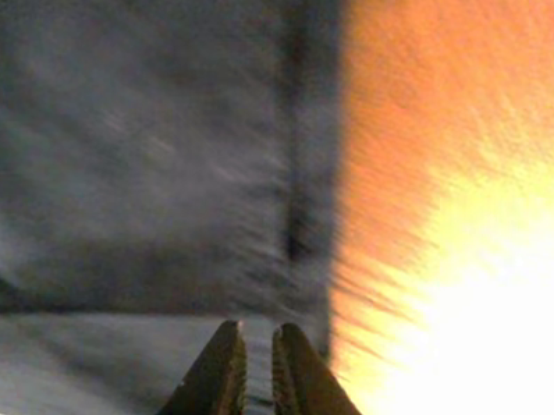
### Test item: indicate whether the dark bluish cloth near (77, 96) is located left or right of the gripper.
Left.

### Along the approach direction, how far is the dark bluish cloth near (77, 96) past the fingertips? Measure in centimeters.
Approx. 11.3 cm.

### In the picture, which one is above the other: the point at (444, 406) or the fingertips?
The fingertips.

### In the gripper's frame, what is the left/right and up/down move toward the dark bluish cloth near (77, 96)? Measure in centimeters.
7.6 cm left and 2.4 cm up.

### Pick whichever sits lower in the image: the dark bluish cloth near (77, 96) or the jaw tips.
The jaw tips.

